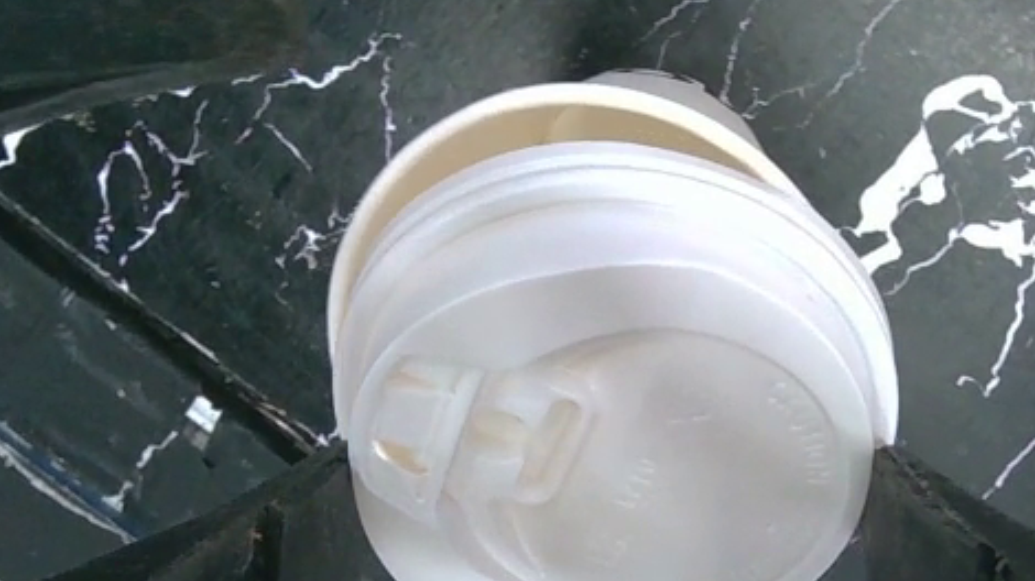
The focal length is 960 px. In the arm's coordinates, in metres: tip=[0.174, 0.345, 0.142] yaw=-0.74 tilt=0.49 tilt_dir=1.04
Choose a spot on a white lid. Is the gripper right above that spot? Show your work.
White lid: at (611, 357)
Where the gripper would land: (612, 463)
Gap right in the picture ≈ 0.002 m
Gap up in the picture ≈ 0.023 m
Picture right, in the arm's axes = (cos(yaw), sin(yaw)) = (cos(-0.74), sin(-0.74)) = (0.738, -0.674)
Picture up, in the arm's axes = (-sin(yaw), cos(yaw)) = (0.674, 0.738)
Move = gap right × picture right + gap up × picture up = 0.002 × (0.738, -0.674) + 0.023 × (0.674, 0.738) = (0.017, 0.016) m
Target = tip + move = (0.174, 0.345) + (0.017, 0.016) = (0.191, 0.361) m
Distance to move = √(0.017² + 0.016²) = 0.023 m
Lined up (within 0.02 m)? 0.023 ≥ 0.02, so no
